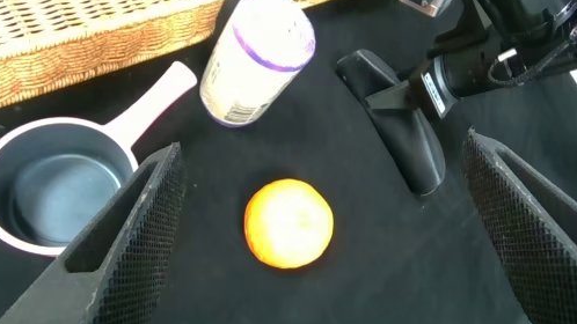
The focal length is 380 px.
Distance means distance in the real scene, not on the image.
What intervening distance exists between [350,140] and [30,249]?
11.58 inches

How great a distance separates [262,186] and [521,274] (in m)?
0.262

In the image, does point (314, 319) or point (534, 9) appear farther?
point (314, 319)

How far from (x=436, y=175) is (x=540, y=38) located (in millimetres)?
171

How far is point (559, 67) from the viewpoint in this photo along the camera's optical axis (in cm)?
29.6

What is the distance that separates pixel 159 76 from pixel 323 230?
19.9 centimetres

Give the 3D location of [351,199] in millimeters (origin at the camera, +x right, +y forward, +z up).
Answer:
(64, 379, -38)

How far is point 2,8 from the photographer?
0.292 meters

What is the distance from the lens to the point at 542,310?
8.5 cm

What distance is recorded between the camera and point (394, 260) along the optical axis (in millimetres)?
378

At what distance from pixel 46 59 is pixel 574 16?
380mm

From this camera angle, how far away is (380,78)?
1.323ft

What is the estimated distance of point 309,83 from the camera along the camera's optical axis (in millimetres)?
401

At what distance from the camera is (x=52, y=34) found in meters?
0.244

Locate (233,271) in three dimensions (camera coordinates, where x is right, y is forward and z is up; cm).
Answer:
(-4.5, 30.8, -9.0)

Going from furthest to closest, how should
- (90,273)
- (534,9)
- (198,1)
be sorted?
1. (198,1)
2. (534,9)
3. (90,273)

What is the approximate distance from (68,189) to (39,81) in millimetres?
82

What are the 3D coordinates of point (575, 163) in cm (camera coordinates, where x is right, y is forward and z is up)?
(46.0, 58.8, -0.3)

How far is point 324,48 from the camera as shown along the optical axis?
0.426 metres

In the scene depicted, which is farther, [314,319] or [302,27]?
[314,319]

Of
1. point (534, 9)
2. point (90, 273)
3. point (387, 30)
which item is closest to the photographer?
point (90, 273)

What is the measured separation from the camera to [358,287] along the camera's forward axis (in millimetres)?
351
